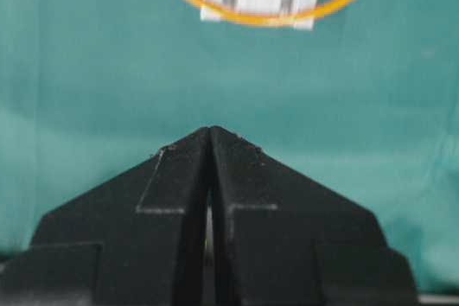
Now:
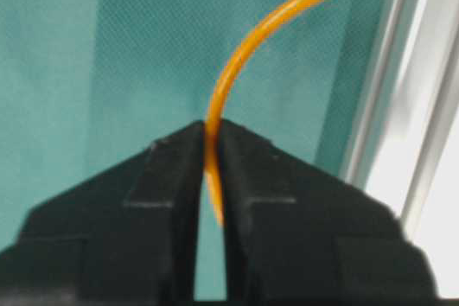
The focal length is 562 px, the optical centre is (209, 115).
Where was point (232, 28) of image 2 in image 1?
out of view
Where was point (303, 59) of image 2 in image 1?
out of view
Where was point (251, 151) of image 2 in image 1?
on the gripper
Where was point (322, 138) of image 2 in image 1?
out of view
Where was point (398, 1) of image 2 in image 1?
out of view
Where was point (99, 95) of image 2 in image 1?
out of view
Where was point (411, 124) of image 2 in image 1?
out of view
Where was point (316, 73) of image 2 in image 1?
out of view
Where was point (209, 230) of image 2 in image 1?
out of view
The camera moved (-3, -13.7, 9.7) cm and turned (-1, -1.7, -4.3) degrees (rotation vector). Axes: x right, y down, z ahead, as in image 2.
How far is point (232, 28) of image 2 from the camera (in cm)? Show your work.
In image 1: out of view, so can't triangulate
Estimated depth ≈ 18.9 cm
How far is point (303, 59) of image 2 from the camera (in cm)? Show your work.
In image 1: out of view, so can't triangulate
Estimated depth ≈ 19.2 cm
